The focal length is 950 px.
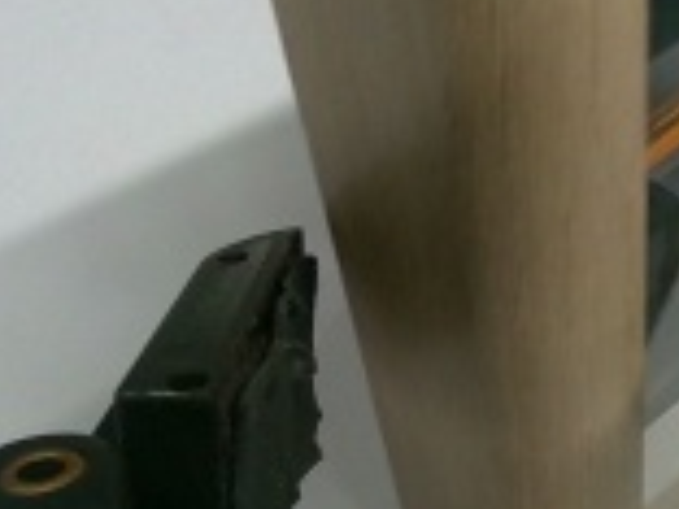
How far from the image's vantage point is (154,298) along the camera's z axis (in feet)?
0.559

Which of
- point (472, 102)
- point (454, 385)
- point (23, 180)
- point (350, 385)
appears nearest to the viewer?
point (472, 102)

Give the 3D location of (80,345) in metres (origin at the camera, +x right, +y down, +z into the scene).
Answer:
(-0.043, 0.016, 0.165)

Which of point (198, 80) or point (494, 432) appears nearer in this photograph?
point (494, 432)

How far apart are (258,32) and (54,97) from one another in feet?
0.147

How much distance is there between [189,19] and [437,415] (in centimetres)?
14.6

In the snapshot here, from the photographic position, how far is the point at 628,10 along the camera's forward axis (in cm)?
6.0

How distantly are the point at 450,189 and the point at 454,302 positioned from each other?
11 mm

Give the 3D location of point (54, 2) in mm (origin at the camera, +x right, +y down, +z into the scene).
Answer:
(-61, -54, 212)

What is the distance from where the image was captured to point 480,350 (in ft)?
0.244

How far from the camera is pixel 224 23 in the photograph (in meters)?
0.210

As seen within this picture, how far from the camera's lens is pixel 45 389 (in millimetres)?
160

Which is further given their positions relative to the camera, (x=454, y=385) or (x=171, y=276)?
(x=171, y=276)

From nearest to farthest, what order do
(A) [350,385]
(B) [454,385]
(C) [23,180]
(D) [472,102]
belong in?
(D) [472,102] < (B) [454,385] < (A) [350,385] < (C) [23,180]

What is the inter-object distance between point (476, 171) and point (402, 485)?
0.172ft

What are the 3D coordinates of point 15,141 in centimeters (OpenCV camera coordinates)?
(-6.2, -2.2, 18.9)

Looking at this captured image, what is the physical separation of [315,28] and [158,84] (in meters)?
0.133

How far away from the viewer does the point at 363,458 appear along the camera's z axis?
0.507ft

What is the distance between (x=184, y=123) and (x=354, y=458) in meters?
0.079

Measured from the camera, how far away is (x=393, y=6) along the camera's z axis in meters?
0.062

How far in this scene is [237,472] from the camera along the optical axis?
73 mm

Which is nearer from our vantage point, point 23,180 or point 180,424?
point 180,424

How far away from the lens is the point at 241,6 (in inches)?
8.39
